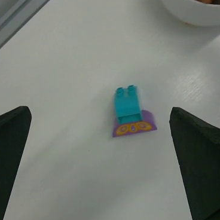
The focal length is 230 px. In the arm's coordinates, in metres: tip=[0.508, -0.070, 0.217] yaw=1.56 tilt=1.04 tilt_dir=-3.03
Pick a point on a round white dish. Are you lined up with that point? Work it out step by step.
Round white dish: at (190, 8)
Going straight down, the gripper lands at: (128, 116)
Offset right in the image ≈ 0.081 m
Offset up in the image ≈ 0.129 m
Image right, in the arm's axes = (cos(yaw), sin(yaw)) = (cos(1.56), sin(1.56)) = (0.011, 1.000)
Image up, in the arm's axes = (-sin(yaw), cos(yaw)) = (-1.000, 0.011)
Move = offset right · image right + offset up · image up = 0.081 · (0.011, 1.000) + 0.129 · (-1.000, 0.011) = (-0.128, 0.082) m
Target = tip + move = (0.508, -0.070) + (-0.128, 0.082) = (0.380, 0.012) m
Distance to move = √((-0.128)² + 0.082²) = 0.152 m
Lined up (within 0.02 m)? 0.152 ≥ 0.02, so no
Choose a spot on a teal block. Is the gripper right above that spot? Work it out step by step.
Teal block: at (127, 104)
Going straight down, the gripper lands at: (128, 116)
Offset right in the image ≈ 0.000 m
Offset up in the image ≈ 0.016 m
Image right, in the arm's axes = (cos(yaw), sin(yaw)) = (cos(1.56), sin(1.56)) = (0.011, 1.000)
Image up, in the arm's axes = (-sin(yaw), cos(yaw)) = (-1.000, 0.011)
Move = offset right · image right + offset up · image up = 0.000 · (0.011, 1.000) + 0.016 · (-1.000, 0.011) = (-0.016, 0.000) m
Target = tip + move = (0.508, -0.070) + (-0.016, 0.000) = (0.492, -0.070) m
Distance to move = √((-0.016)² + 0.000²) = 0.016 m
Lined up (within 0.02 m)? 0.016 < 0.02, so yes
